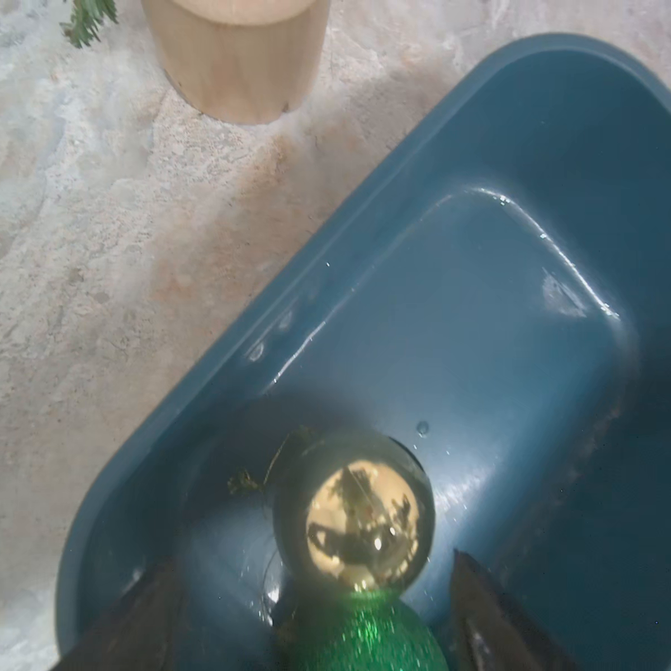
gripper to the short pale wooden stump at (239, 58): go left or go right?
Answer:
Left.
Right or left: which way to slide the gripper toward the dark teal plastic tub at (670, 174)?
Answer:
Right.
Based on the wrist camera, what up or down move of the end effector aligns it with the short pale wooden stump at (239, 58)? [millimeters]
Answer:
116 mm up.
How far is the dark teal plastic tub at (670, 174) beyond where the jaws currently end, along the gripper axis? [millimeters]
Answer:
95 mm.
